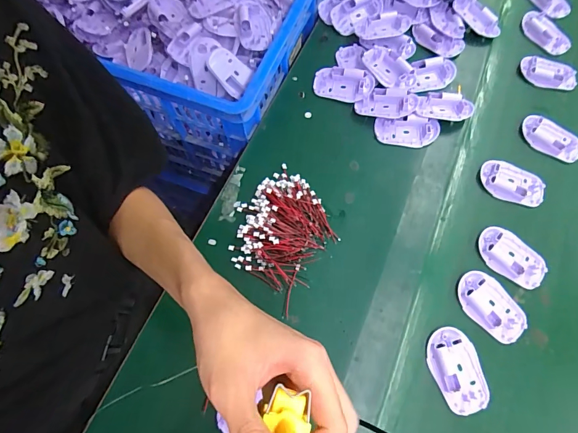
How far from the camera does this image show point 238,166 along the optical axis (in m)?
0.532

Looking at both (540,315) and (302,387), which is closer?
(302,387)

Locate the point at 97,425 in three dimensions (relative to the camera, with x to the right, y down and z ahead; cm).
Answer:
(-20.9, 23.0, 41.8)

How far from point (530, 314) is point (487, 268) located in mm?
76

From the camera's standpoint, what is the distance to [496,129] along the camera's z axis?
53.9 centimetres

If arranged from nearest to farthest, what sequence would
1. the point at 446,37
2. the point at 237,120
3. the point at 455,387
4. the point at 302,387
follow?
the point at 302,387 → the point at 455,387 → the point at 237,120 → the point at 446,37

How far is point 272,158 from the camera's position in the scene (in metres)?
0.532

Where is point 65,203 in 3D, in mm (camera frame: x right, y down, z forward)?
(-176, -11, 295)

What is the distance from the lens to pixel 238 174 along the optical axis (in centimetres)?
52.9

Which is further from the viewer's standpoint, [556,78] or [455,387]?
[556,78]

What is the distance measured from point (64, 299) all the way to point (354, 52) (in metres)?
0.529

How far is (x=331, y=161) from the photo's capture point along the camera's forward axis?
0.528m

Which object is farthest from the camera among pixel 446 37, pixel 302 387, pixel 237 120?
pixel 446 37

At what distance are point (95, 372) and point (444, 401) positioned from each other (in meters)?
0.411

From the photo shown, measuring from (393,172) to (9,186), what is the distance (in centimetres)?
43.6

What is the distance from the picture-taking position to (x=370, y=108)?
54.1 centimetres

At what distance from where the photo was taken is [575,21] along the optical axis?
1.940ft

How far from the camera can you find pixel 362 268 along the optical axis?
47.1cm

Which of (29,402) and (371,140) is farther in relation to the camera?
(371,140)

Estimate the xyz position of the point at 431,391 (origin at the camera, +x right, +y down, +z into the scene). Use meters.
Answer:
(0.173, 0.210, 0.427)

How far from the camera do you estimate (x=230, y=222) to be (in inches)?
19.91

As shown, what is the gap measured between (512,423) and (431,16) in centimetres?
61.0

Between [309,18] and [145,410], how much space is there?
646 millimetres
